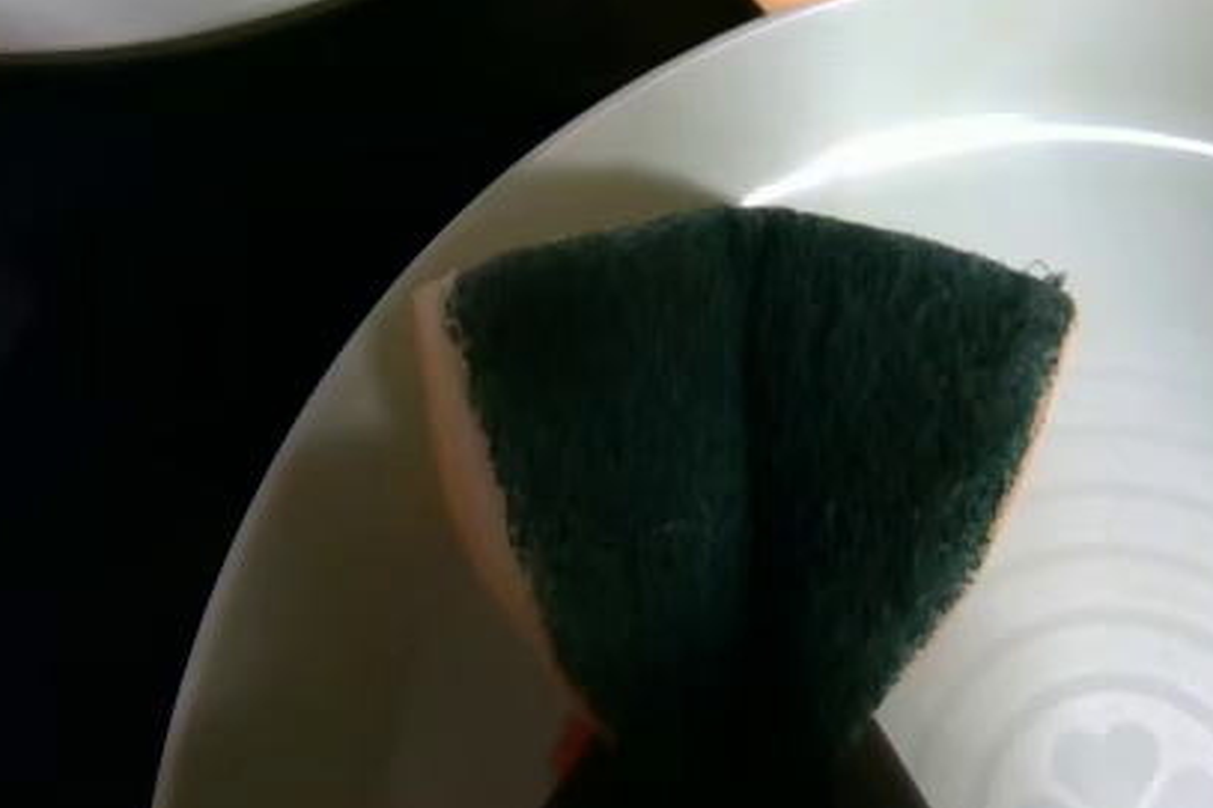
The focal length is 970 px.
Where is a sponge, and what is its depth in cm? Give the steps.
Location: (740, 383)
Edges: (723, 210), (828, 772)
Size in the image = sqrt((828 - 723)^2 + (772 - 210)^2) = 572 px
Real size: about 4.5 cm
Depth = focal length * real size / size in the image = 970 * 4.5 / 572 = 7.6 cm
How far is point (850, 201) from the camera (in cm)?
11.7
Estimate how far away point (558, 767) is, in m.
0.104
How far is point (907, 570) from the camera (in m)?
0.073
